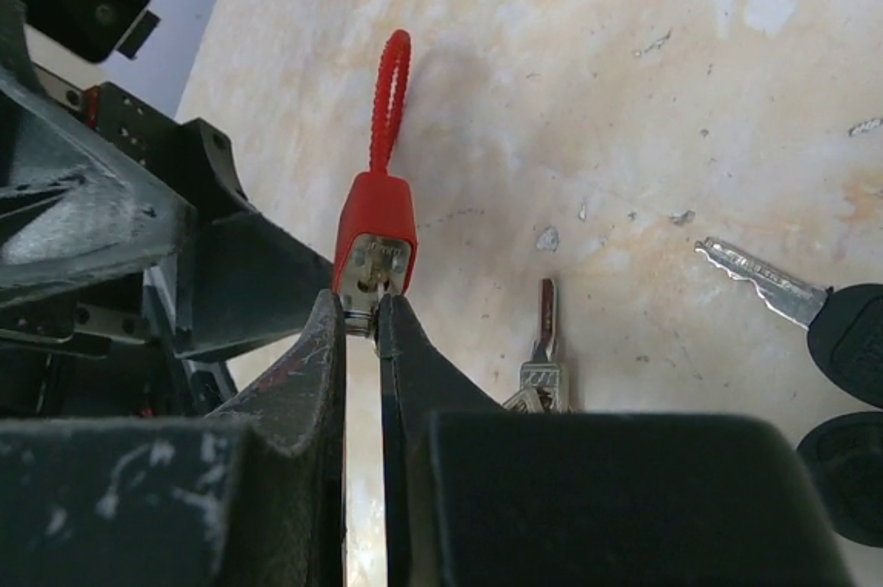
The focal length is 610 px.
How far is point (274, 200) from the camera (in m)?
0.366
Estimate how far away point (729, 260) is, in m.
0.143
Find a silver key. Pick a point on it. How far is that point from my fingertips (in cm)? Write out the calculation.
Where the fingertips would meet: at (375, 305), depth ≈ 14.9 cm
Silver key: at (793, 298), depth ≈ 12.9 cm
Forward = object depth - fingertip depth = 12.9 - 14.9 = -2.0 cm
Right of the fingertips ≈ 9.1 cm
Down from the fingertips ≈ -0.4 cm
Straight-line distance = sqrt(forward^2 + right^2 + down^2) = sqrt((-2.0)^2 + 9.1^2 + (-0.4)^2) = 9.3 cm
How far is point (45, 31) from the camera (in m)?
0.225
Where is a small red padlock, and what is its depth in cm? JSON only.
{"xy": [379, 234], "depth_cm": 15.3}
